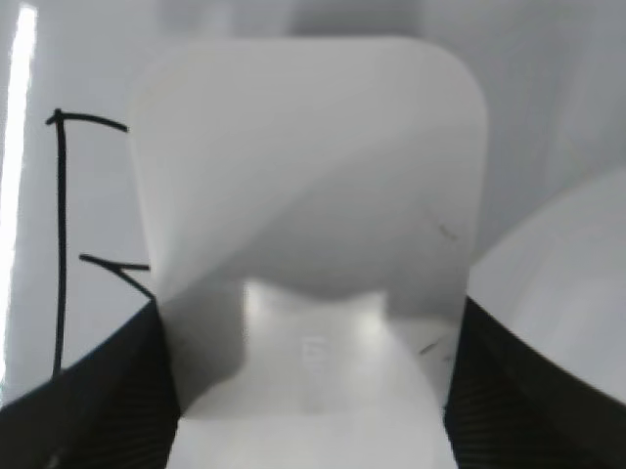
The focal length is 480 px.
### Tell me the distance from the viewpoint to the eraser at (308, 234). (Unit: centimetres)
~9.0 centimetres

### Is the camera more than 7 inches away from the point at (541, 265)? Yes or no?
no

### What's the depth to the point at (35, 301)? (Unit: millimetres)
~150 millimetres

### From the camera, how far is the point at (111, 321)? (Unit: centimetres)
~15.1 centimetres

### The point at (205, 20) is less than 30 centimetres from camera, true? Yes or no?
yes

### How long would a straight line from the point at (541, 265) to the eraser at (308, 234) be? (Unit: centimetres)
~7.9 centimetres

